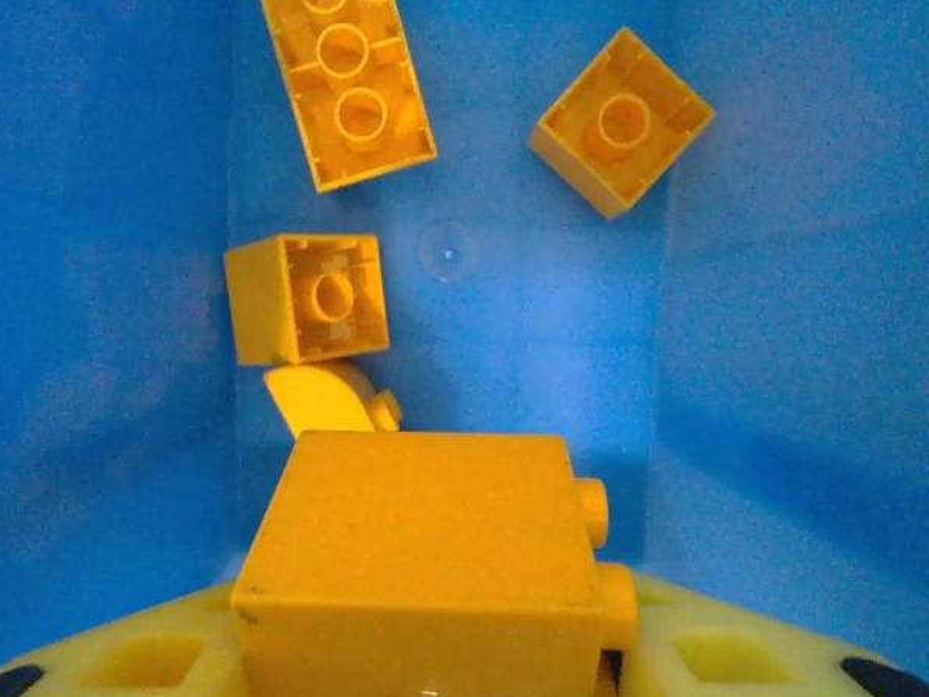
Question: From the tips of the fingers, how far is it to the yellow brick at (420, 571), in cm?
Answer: The fingertips are 2.8 centimeters from the yellow brick at (420, 571).

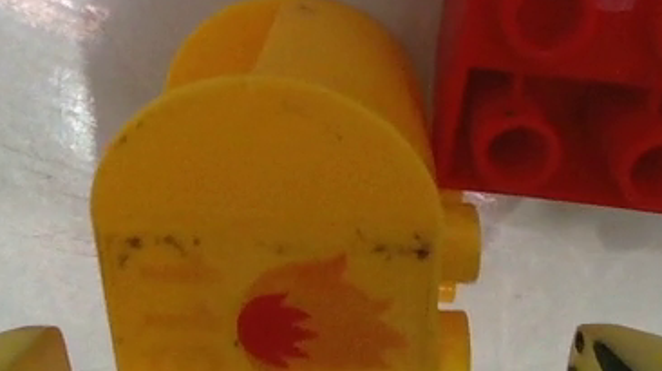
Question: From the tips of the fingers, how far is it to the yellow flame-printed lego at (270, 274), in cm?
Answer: The fingertips are 2.1 centimeters from the yellow flame-printed lego at (270, 274).

